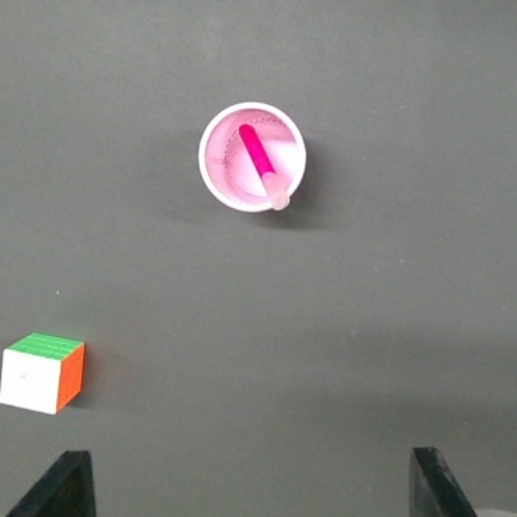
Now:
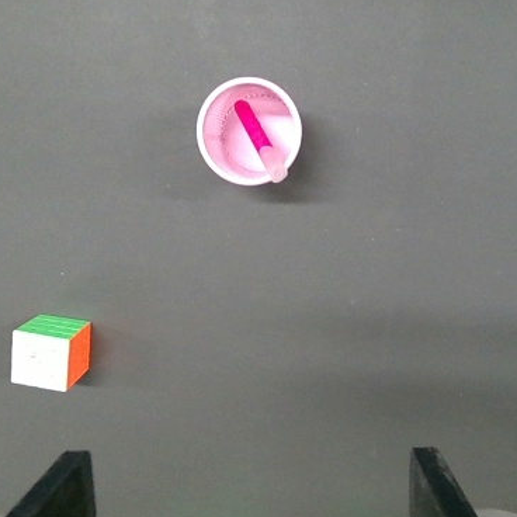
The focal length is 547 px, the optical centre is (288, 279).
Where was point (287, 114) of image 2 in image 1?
[291, 140]
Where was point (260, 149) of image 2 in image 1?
[263, 175]
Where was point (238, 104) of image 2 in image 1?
[242, 128]
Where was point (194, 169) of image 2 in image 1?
[196, 192]
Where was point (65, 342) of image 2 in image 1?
[56, 362]
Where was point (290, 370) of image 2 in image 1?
[286, 400]
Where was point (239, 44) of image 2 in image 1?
[246, 68]
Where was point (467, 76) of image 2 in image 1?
[476, 108]
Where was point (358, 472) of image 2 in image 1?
[353, 508]
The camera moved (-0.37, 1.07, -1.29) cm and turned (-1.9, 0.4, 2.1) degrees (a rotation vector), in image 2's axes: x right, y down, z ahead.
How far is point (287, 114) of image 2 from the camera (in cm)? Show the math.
Same point in image 1: (291, 140)
Lens distortion: small
Corrected for the turn = (291, 140) rotated by (1.9, -0.4, -2.1) degrees = (282, 121)
Parallax in y = 121 − 114 = 7 px, too small to triangulate
Depth by eye ≈ 54.3 cm
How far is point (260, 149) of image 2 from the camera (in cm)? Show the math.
Same point in image 1: (263, 175)
Lens distortion: small
Corrected for the turn = (263, 175) rotated by (1.9, -0.4, -2.1) degrees = (255, 157)
Parallax in y = 157 − 149 = 8 px, too small to triangulate
Depth by eye ≈ 47.8 cm
